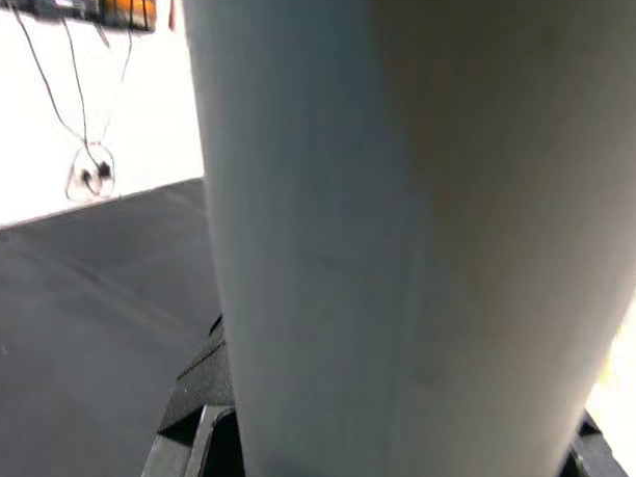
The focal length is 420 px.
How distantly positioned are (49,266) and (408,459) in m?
0.474

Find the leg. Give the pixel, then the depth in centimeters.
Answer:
(401,232), 4.4 centimeters

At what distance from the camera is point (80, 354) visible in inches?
13.24

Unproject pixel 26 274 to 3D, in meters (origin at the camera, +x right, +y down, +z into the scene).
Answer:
(-0.288, 0.036, 0.412)

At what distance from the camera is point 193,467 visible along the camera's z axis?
0.060m

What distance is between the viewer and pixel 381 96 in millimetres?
39

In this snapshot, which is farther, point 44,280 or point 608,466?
point 44,280

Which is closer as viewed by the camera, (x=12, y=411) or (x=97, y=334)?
(x=12, y=411)

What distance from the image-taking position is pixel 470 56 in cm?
3.8

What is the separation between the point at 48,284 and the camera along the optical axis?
0.406m

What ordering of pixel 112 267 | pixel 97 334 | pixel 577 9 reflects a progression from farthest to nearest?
pixel 112 267, pixel 97 334, pixel 577 9

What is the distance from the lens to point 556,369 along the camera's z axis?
2.10 inches

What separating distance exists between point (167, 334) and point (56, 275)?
0.143 metres

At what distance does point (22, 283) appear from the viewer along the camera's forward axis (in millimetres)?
400

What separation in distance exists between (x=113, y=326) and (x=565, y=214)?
39.7 centimetres

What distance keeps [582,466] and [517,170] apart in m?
0.048

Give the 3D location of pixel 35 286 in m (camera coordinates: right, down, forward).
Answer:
(-0.270, 0.046, 0.400)

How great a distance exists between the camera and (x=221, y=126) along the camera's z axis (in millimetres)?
48
